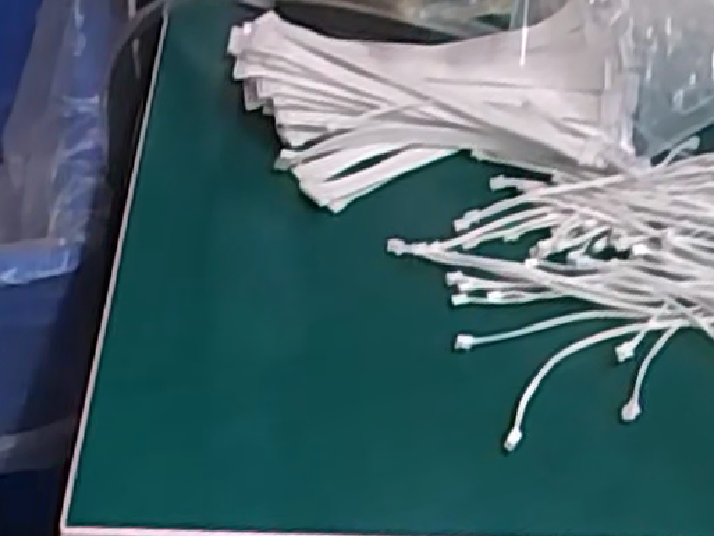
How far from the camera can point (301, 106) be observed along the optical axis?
391 millimetres

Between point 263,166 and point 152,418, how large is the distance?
12.0cm

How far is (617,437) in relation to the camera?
12.47 inches

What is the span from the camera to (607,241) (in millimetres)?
373

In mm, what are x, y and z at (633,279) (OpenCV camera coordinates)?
(95, 4, 361)

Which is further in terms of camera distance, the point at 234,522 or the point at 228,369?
the point at 228,369

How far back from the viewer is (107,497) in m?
0.283

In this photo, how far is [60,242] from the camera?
0.542 meters

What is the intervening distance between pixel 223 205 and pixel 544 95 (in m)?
0.134

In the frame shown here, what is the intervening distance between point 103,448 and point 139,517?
0.087 feet

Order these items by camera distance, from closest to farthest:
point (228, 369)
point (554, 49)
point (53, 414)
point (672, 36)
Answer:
point (228, 369)
point (672, 36)
point (554, 49)
point (53, 414)

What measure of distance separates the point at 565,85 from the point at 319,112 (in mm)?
100

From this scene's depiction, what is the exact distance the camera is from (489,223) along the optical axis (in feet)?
1.239

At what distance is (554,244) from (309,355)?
9.7 cm

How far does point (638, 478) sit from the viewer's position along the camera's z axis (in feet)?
1.006

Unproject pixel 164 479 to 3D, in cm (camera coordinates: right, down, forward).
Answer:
(-5.3, 5.8, 28.9)

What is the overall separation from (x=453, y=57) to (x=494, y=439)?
18.1 cm

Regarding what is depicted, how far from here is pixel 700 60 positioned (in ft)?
1.255

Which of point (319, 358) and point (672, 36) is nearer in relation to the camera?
point (319, 358)

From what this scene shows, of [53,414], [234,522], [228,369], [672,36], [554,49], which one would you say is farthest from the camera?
[53,414]

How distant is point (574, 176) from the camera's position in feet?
1.266

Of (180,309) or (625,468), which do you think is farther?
(180,309)

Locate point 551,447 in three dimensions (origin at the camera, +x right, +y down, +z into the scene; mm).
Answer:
(58, 53, 311)
